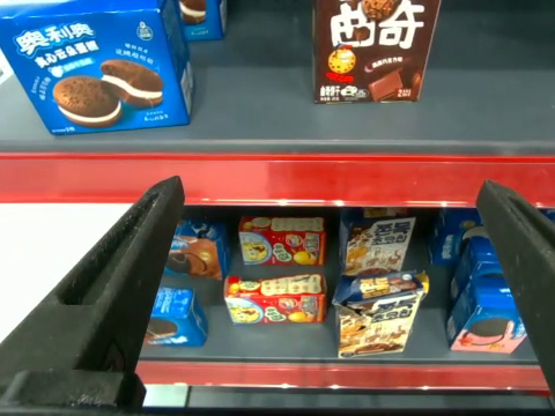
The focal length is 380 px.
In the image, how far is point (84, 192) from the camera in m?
0.317

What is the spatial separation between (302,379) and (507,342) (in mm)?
319

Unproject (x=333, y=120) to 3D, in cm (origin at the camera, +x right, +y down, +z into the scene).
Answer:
(4.7, -7.2, 30.8)

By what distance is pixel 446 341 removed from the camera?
1.925 feet

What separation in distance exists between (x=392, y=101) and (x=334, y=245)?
1.349 ft

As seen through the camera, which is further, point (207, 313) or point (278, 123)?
point (207, 313)

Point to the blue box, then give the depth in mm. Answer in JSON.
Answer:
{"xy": [93, 64], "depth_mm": 275}

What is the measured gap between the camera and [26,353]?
71mm

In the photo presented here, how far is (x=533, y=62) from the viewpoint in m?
0.366

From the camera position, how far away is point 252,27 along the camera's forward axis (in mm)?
451

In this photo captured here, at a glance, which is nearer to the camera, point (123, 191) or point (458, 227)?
point (123, 191)

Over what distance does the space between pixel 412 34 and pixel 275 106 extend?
123 mm

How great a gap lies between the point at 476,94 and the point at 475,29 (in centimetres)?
15.2

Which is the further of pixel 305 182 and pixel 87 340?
pixel 305 182

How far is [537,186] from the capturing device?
28.0cm

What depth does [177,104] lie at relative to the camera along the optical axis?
30.1 cm

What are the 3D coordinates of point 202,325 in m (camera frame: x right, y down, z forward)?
(-0.118, 0.189, 0.611)

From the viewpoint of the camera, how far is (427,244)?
0.725 metres
